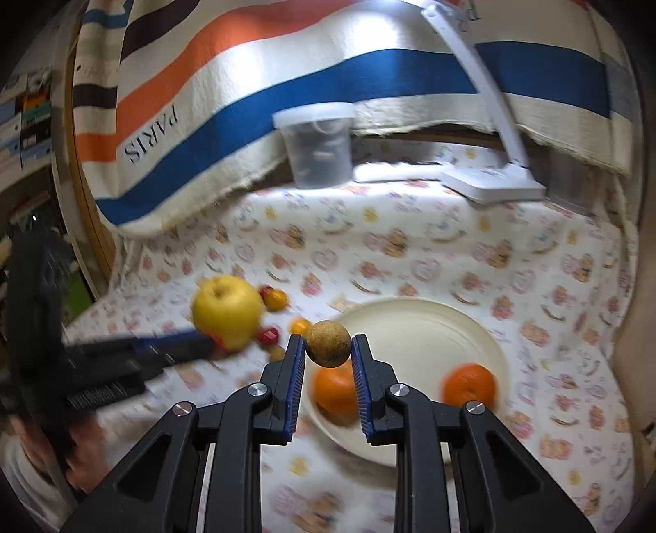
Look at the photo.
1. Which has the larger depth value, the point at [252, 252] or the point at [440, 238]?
the point at [252, 252]
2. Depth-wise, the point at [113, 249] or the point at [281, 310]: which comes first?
the point at [281, 310]
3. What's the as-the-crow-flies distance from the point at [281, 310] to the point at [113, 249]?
21.7 inches
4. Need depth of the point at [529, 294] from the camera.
9.6 inches
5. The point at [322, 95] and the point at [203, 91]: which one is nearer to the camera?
the point at [203, 91]
